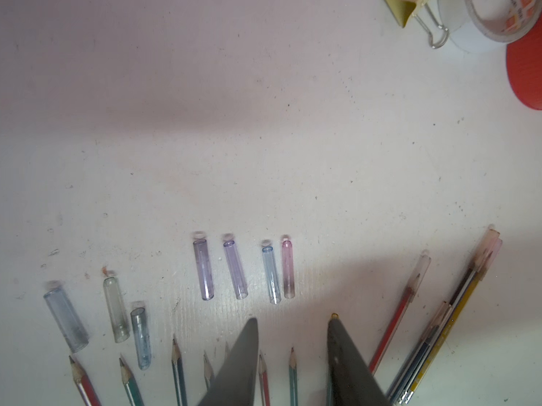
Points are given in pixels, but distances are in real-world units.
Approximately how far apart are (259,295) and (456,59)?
0.905 feet

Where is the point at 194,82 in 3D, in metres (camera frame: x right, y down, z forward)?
(-0.056, -0.085, 0.186)

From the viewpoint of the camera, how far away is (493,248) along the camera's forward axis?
0.798ft

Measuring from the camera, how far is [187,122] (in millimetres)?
190

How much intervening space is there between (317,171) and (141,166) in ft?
0.45

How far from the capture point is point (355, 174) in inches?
8.46

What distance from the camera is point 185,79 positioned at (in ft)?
0.61

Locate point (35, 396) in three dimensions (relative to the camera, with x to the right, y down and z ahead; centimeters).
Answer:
(-17.9, 13.9, 20.9)

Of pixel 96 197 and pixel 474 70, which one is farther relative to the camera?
pixel 474 70

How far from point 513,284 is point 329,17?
0.34m

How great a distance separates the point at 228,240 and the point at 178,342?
0.09 meters

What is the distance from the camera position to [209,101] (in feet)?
0.62

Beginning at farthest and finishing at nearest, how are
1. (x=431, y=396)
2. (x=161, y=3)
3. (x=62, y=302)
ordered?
1. (x=431, y=396)
2. (x=62, y=302)
3. (x=161, y=3)

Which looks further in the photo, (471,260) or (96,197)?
(471,260)

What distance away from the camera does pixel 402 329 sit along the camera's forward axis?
25.0 centimetres

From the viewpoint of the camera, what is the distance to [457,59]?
210mm

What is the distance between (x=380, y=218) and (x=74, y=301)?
261 mm

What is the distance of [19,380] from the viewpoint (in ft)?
0.67

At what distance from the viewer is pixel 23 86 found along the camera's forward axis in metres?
0.17

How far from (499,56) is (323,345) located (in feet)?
1.04

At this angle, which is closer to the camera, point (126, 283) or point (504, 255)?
point (126, 283)

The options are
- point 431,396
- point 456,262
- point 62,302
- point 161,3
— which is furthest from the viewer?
point 431,396

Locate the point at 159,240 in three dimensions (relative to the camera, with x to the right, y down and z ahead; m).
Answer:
(-0.087, 0.028, 0.202)
